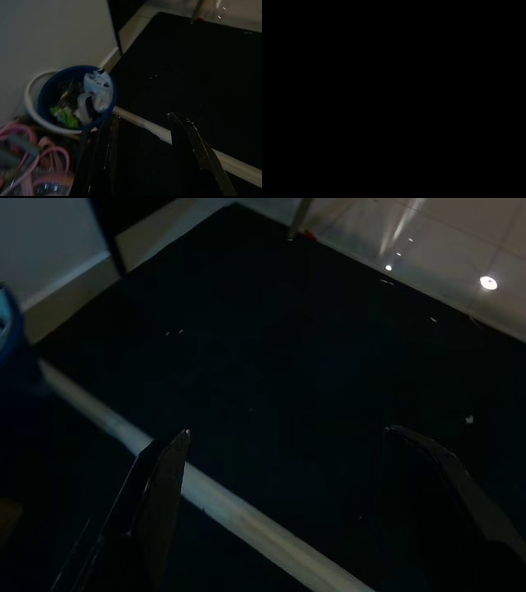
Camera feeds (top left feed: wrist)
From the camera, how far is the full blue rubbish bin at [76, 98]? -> 66.5 centimetres
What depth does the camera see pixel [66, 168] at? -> 48.2 centimetres
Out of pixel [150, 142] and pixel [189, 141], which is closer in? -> pixel [189, 141]
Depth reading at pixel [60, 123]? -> 58.0 centimetres
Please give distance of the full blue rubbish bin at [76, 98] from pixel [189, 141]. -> 63.9 centimetres
